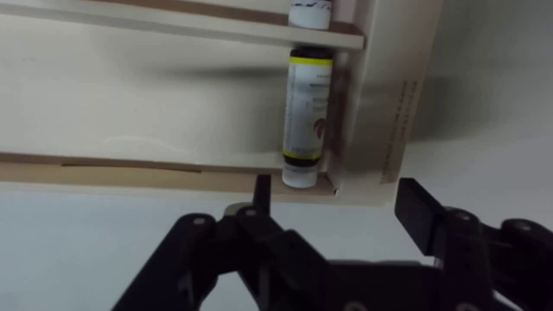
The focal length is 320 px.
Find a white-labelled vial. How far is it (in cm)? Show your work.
Location: (306, 104)
Endpoints: (297, 188), (312, 47)
Apparent size = √((312 - 297)² + (188 - 47)²) = 142 px
Real size ≈ 7.8 cm
Depth = focal length × real size / apparent size = 320 × 7.8 / 142 = 17.6 cm
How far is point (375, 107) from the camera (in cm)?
16.4
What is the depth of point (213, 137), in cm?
19.3
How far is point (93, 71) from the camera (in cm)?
17.1
